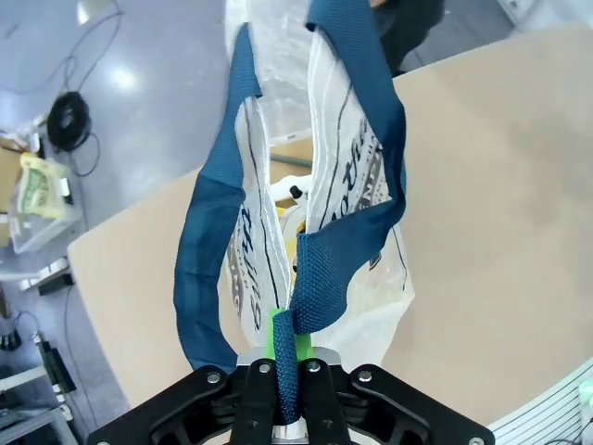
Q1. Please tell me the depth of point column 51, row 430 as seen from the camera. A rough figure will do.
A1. About 51 inches.

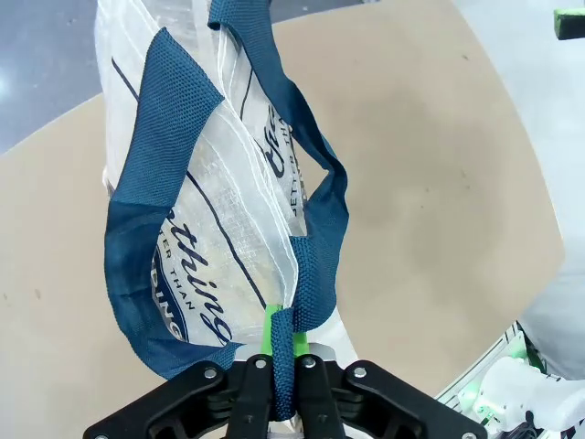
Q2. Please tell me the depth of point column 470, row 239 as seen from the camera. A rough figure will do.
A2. About 18 inches.

